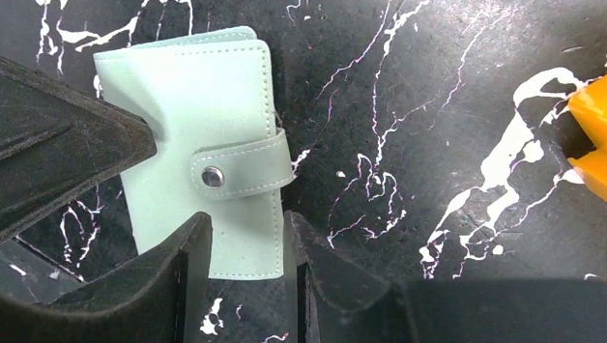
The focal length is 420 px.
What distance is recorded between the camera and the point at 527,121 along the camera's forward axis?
0.164m

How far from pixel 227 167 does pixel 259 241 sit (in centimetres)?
3.7

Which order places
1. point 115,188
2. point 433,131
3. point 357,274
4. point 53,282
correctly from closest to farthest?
point 357,274 < point 433,131 < point 115,188 < point 53,282

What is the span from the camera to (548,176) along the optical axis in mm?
169

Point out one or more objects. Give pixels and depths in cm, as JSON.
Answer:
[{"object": "card holder", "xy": [188, 129], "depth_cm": 17.0}]

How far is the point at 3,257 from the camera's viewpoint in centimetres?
24.5

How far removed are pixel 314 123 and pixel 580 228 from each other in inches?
4.42

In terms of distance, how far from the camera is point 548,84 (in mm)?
159

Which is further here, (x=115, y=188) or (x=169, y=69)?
(x=115, y=188)

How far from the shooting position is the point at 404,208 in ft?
0.601

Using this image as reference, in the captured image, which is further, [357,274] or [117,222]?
[117,222]

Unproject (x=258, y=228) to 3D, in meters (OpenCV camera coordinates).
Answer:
(-0.020, 0.025, 0.182)

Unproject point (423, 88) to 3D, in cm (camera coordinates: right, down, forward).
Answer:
(4.6, -3.2, 16.6)

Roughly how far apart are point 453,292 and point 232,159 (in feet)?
0.463

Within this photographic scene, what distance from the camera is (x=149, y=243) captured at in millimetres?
199

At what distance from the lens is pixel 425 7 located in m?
0.157

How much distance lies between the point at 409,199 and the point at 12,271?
0.242m

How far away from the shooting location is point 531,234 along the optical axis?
177 mm
